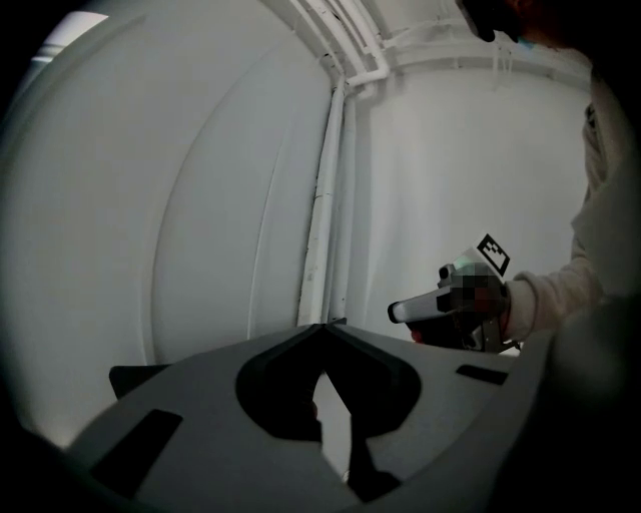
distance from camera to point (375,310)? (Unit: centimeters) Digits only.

96.9

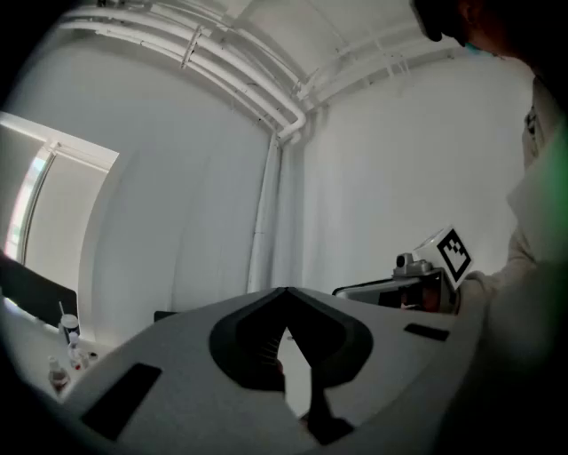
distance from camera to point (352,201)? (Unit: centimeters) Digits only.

112.0

